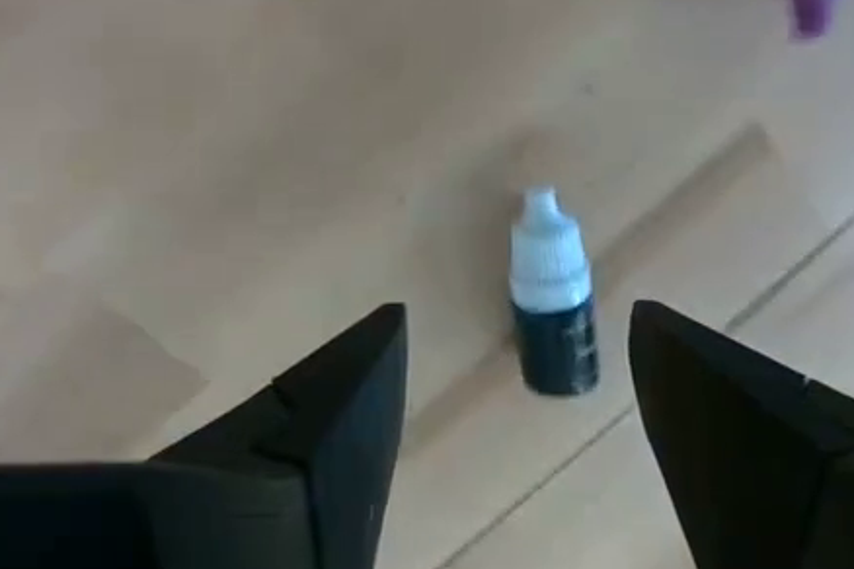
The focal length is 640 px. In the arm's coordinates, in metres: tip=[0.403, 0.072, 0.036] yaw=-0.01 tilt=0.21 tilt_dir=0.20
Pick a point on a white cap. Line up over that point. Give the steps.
White cap: at (550, 281)
Spot straight below the gripper: (480, 251)
Offset right in the picture ≈ 0.012 m
Offset up in the picture ≈ -0.002 m
Picture right, in the arm's axes = (cos(yaw), sin(yaw)) = (cos(-0.01), sin(-0.01)) = (1.000, -0.010)
Picture up, in the arm's axes = (-sin(yaw), cos(yaw)) = (0.010, 1.000)
Move = offset right × picture right + offset up × picture up = 0.012 × (1.000, -0.010) + (-0.002) × (0.010, 1.000) = (0.012, -0.002) m
Target = tip + move = (0.403, 0.072) + (0.012, -0.002) = (0.415, 0.070) m
Distance to move = √(0.012² + (-0.002)²) = 0.012 m
Already lined up (within 0.02 m)? 0.012 < 0.02, so yes
